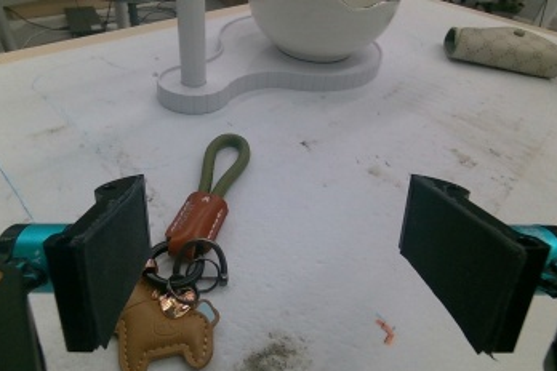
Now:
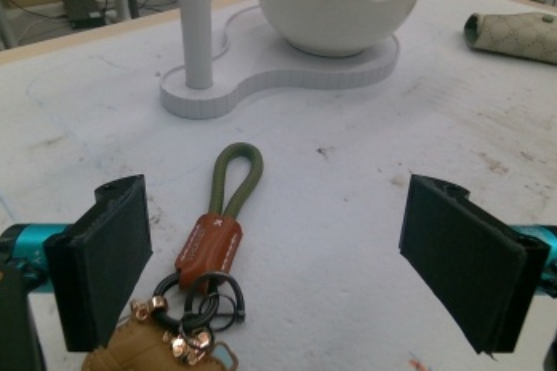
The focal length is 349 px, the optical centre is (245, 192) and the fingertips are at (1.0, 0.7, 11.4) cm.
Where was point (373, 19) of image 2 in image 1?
[356, 27]
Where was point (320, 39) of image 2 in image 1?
[307, 44]
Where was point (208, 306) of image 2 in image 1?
[195, 269]
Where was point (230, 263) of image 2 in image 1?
[216, 234]
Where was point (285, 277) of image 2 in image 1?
[266, 249]
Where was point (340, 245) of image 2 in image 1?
[318, 224]
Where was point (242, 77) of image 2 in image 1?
[234, 77]
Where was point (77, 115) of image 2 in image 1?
[79, 108]
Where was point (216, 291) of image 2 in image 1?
[202, 256]
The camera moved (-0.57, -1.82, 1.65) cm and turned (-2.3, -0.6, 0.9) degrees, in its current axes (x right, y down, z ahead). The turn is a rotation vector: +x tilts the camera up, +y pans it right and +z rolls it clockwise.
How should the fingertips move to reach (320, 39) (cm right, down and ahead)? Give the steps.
Same point in image 1: (307, 44)
Lens distortion: small
With the camera's turn undone = (307, 44) rotated by (2.3, 0.6, -0.9) degrees = (309, 26)
Shift in y = 26 − 39 = -13 px
Pixels from centre = 26 − 192 = -166 px
Depth = (focal length × move down − pixels from centre × move ahead) / shift = (349 × (-1.82) − (-166) × 1.65) / (-13) = (-635.18 − (-273.9)) / (-13) = -361.28 / (-13) = 27.8 cm
Right of the camera ≈ 6.1 cm
Down from the camera ≈ -12.3 cm
From the fingertips = (right, down, depth) − fingertips = (6.1, -12.3, 27.8) − (1.0, 0.7, 11.4) = (5.1, -13.0, 16.4) cm
If I closed now, would that point be between the fingertips? no
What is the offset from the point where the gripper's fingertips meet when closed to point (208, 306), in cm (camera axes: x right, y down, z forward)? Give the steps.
Same point in image 1: (195, 269)
Lens distortion: small
With the camera's turn undone = (195, 269) rotated by (2.3, 0.6, -0.9) degrees = (200, 255)
Shift in y = 255 − 306 = -51 px
Pixels from centre = 255 − 192 = 63 px
Depth = (focal length × move down − pixels from centre × move ahead) / shift = (349 × (-1.82) − 63 × 1.65) / (-51) = (-635.18 − 103.95) / (-51) = -739.13 / (-51) = 14.5 cm
Right of the camera = (x − centre x) × depth / focal length = (208 − 245) × 14.5 / 349 = -1.5 cm
Down from the camera = (y − centre y) × depth / focal length = (306 − 192) × 14.5 / 349 = 4.7 cm
From the fingertips = (right, down, depth) − fingertips = (-1.5, 4.7, 14.5) − (1.0, 0.7, 11.4) = (-2.5, 4.0, 3.1) cm
If I closed now, would that point be between the fingertips? no
